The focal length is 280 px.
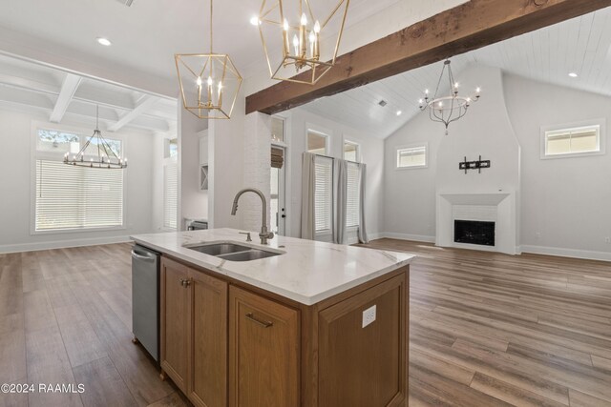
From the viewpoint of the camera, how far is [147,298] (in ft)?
6.88

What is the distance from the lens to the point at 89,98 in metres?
5.04

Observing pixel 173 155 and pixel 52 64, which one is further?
pixel 173 155

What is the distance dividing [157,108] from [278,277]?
6.44 m

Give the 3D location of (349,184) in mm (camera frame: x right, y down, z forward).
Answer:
(1235, -531, 7691)

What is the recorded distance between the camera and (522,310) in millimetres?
3121

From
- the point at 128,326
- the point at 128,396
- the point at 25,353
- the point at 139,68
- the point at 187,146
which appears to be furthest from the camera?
the point at 187,146

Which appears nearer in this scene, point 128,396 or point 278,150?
point 128,396

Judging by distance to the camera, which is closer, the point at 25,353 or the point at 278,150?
the point at 25,353

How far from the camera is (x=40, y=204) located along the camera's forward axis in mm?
6340

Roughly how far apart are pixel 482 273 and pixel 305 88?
4.18 meters

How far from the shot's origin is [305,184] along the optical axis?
240 inches

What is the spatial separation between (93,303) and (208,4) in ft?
11.7

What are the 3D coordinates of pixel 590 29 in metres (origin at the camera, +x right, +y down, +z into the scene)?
(3.81, -2.33, 3.69)

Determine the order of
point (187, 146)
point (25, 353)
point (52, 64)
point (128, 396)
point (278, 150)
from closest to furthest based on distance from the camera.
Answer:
point (128, 396)
point (25, 353)
point (52, 64)
point (187, 146)
point (278, 150)

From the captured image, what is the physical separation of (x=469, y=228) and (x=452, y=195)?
0.91 metres

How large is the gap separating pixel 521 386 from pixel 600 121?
6.68 m

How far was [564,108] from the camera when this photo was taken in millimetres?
6094

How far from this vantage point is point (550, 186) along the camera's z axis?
20.6 feet

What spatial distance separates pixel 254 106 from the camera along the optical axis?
4301 millimetres

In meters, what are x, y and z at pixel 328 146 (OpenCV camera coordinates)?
(0.59, -1.44, 6.96)

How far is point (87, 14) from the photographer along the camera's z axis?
9.50ft

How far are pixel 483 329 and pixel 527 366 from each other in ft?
1.93
